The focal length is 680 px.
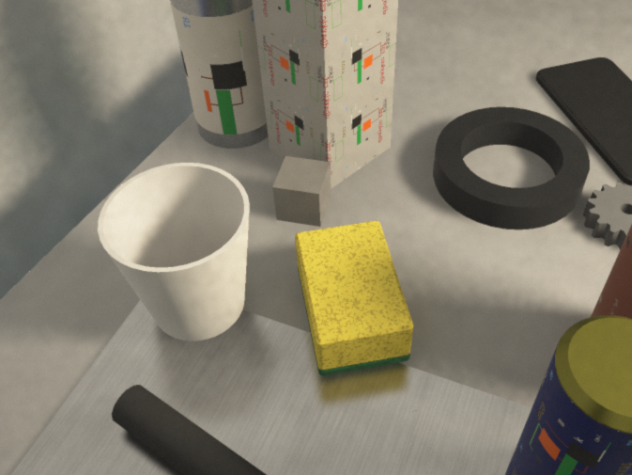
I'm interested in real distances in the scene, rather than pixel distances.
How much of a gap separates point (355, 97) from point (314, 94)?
34 millimetres

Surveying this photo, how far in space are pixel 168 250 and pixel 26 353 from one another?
0.364ft

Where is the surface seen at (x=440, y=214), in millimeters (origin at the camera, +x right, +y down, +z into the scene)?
(94, -17, 507)

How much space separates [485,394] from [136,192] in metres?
0.24

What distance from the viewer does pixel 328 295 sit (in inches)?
16.22

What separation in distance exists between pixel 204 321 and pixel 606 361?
0.24m

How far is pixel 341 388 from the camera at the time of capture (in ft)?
1.35

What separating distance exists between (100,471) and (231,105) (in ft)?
0.94

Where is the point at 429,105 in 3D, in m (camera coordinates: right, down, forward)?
(0.100, -0.116, 0.596)

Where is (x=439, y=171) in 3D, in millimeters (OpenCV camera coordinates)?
(94, -50, 511)

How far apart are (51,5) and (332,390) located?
0.49 meters

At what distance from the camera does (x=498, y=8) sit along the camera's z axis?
2.293 feet

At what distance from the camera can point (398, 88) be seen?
2.014 feet

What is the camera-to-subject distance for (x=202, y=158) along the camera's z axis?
56.1 centimetres

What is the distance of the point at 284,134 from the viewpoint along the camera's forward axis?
53.4 centimetres

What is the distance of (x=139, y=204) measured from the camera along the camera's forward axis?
1.394ft

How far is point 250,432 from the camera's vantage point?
395mm

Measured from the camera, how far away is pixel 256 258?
0.49 meters
